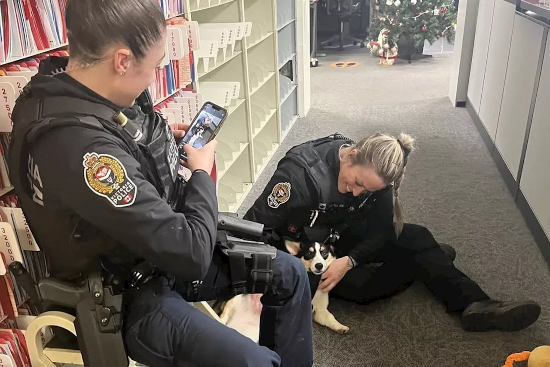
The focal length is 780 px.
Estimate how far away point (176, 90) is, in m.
2.409
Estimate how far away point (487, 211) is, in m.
3.050
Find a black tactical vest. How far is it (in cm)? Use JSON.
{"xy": [69, 228], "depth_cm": 166.7}
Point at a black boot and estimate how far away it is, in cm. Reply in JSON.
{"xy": [500, 315], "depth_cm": 231.7}
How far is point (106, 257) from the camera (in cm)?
171.4
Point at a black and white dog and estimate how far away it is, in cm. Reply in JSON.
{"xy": [252, 305], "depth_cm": 236.4}
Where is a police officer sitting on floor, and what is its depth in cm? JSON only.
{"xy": [371, 228], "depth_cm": 248.0}
